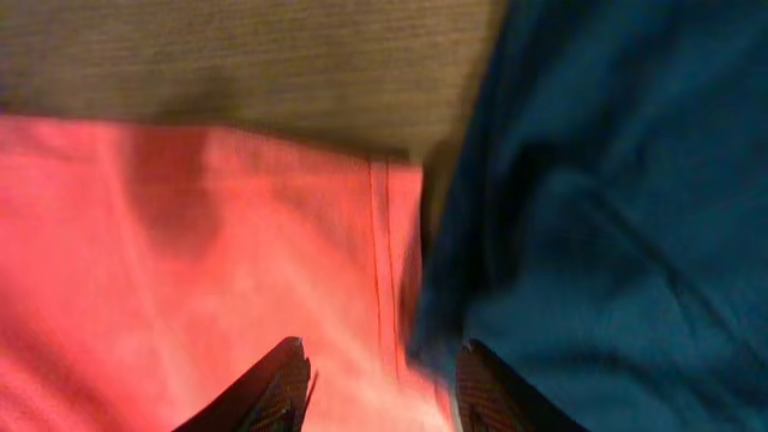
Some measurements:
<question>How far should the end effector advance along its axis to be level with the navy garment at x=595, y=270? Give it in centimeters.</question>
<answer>3.6 cm</answer>
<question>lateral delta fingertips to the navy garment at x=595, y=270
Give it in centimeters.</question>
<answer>Right 7.0 cm</answer>
